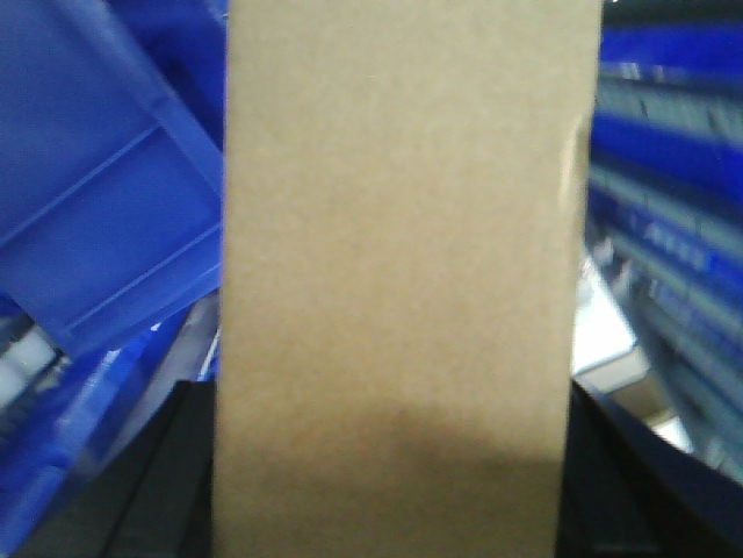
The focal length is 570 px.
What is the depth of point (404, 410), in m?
0.083
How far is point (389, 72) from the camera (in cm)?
7.8
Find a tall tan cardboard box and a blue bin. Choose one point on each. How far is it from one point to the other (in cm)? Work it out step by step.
Tall tan cardboard box: pixel (406, 144), depth ≈ 7.9 cm
Blue bin: pixel (112, 185), depth ≈ 39.2 cm
Difference in the image plane ≈ 18.4 cm
Depth difference = 39.2 - 7.9 = 31.3 cm
Distance = √(difference in the image plane² + depth difference²) = √(18.4² + 31.3²) = 36.3 cm
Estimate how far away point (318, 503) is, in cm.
8.4
